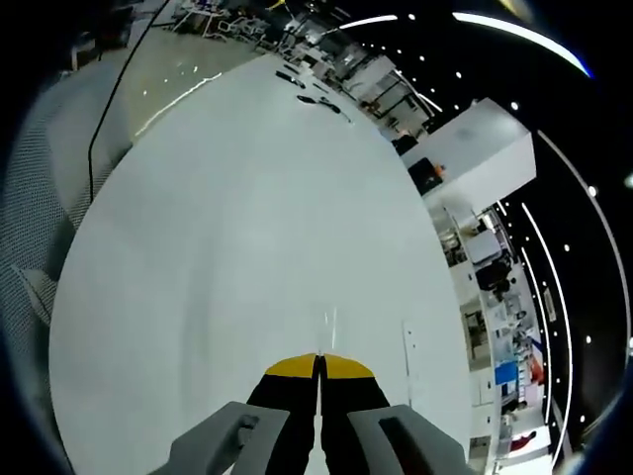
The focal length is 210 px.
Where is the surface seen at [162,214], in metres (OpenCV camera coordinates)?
(-0.185, -0.047, 0.196)

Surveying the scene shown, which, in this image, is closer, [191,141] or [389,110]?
[191,141]

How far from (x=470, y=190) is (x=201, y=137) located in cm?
315.8

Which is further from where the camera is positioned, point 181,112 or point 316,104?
point 316,104

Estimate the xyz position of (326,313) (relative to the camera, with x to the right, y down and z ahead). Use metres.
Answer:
(0.013, 0.087, 0.299)

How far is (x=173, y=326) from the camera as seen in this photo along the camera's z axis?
162 mm

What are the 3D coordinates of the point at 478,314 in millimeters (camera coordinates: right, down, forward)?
(3397, 1282, 3343)

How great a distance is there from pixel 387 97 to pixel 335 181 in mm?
6733

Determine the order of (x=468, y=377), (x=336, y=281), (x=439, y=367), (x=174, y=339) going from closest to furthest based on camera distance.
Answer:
(x=174, y=339)
(x=336, y=281)
(x=439, y=367)
(x=468, y=377)

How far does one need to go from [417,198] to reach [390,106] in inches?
240.88

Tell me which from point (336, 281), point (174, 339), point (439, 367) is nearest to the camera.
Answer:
point (174, 339)

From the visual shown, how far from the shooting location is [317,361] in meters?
0.101

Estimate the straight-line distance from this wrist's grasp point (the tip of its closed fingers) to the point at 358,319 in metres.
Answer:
0.222

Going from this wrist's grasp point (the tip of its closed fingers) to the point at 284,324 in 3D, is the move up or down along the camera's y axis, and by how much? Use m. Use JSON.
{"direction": "down", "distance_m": 0.032}

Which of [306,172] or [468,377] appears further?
[468,377]

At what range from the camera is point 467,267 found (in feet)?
6.641

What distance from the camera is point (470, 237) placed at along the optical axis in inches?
87.48

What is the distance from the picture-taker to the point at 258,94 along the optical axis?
1.534 ft

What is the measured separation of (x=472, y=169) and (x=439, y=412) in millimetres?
2817

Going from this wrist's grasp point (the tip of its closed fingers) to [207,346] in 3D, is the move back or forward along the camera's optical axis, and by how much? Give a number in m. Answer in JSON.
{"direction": "forward", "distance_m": 0.048}

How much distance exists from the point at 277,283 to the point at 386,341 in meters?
0.242

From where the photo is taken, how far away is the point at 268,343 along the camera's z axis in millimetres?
222

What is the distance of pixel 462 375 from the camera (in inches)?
22.65

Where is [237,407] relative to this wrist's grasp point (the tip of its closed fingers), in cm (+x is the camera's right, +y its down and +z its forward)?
(-3.9, -0.3, -7.4)

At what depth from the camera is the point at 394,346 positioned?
0.366 m

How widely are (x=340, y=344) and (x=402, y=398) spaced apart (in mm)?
204

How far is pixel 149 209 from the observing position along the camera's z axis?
0.609ft
